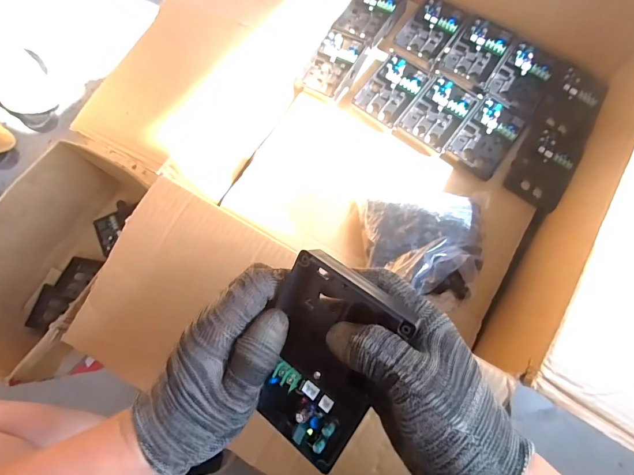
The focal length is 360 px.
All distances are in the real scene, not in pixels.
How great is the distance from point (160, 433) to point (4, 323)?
0.681 meters

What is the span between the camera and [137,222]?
0.425 meters

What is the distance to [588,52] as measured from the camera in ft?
1.871

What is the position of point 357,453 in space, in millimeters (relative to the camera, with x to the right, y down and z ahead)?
(43, 227, 376)

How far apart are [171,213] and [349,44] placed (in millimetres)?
427

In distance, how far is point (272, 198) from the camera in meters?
0.621

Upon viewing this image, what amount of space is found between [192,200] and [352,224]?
0.827 ft

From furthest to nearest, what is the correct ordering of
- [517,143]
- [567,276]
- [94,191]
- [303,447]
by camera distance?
[94,191] → [517,143] → [567,276] → [303,447]

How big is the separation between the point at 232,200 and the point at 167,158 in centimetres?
17.3

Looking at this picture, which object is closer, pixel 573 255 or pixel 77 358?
pixel 573 255

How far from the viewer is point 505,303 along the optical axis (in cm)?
52.2

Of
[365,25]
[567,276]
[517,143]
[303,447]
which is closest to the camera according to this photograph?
[303,447]

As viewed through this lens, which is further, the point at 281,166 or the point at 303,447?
the point at 281,166

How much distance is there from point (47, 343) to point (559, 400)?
67.7 centimetres

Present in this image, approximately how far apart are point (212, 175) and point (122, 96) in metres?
0.156

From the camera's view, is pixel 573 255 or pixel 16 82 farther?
pixel 16 82

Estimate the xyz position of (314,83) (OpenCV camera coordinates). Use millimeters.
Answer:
(-3, -270, 630)

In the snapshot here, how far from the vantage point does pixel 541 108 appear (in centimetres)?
58.5

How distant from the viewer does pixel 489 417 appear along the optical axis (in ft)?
0.602

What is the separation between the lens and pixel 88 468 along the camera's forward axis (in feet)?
0.706

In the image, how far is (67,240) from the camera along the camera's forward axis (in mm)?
774

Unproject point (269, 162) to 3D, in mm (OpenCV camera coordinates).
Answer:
(-80, -128, 616)

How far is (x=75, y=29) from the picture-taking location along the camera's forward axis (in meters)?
0.891
